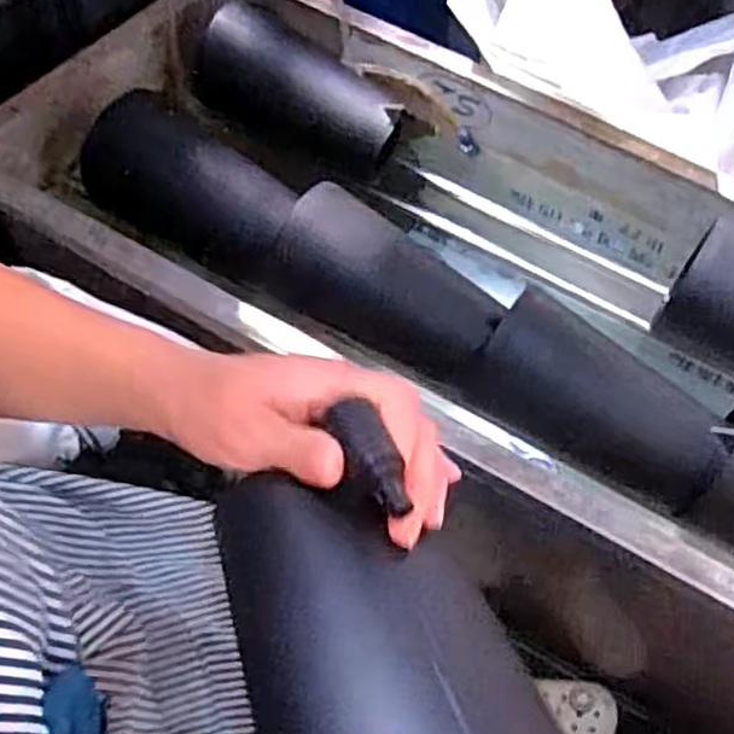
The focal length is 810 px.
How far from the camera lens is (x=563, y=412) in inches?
30.23

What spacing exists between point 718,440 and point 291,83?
659 mm

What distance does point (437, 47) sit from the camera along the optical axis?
1.03m

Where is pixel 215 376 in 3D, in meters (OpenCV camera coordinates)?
(-0.065, 0.006, 0.372)

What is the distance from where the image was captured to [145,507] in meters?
0.55

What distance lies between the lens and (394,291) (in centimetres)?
82.9

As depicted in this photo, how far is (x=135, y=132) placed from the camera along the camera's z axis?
0.87m

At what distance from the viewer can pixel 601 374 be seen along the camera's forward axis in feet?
2.45

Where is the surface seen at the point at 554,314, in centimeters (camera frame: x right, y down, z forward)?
(18.5, -4.7, 76.2)

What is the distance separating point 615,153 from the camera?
3.122 ft

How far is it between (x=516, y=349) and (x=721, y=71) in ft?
3.48

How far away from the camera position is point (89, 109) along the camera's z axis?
1027 mm

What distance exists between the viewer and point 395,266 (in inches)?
32.47

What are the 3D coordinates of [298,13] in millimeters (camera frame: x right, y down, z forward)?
(-79, -451, 1094)

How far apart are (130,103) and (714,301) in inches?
25.68
